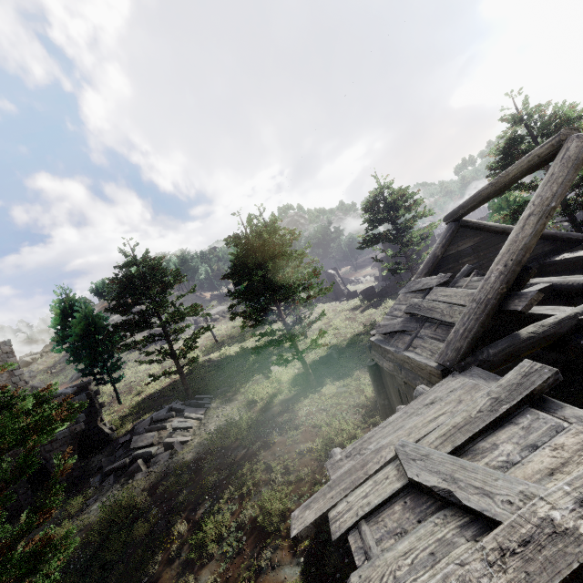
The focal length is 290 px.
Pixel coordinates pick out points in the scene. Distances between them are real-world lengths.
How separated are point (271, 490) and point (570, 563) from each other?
8.97 m

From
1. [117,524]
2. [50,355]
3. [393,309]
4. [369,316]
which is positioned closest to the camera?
[393,309]

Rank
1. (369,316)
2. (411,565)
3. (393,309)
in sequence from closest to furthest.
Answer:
(411,565)
(393,309)
(369,316)

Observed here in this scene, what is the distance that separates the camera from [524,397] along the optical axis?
347 cm

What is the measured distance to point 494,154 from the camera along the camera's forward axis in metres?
17.2

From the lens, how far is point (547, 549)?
6.83ft

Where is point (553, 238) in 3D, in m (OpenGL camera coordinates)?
(9.15, 1.86, -10.18)

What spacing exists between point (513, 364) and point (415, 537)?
9918 millimetres

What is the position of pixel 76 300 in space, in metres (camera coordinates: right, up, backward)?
(-24.39, -0.98, -33.00)

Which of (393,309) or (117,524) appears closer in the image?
(393,309)

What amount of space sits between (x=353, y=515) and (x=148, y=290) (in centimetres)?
1725

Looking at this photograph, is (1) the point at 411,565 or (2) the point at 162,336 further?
(2) the point at 162,336

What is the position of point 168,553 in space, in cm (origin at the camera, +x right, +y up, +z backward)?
(-371, -786, -875)

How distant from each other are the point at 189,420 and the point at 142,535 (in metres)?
6.68

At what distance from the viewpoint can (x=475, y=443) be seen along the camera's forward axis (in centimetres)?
340

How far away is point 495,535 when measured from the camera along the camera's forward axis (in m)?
2.34

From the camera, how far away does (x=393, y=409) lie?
9719 mm

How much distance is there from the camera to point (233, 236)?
15219mm

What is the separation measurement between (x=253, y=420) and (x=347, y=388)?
4788mm

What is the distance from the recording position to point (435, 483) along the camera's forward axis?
308 cm

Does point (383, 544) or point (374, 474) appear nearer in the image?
point (383, 544)

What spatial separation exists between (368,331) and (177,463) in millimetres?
14957

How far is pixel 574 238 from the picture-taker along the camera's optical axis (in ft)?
33.2
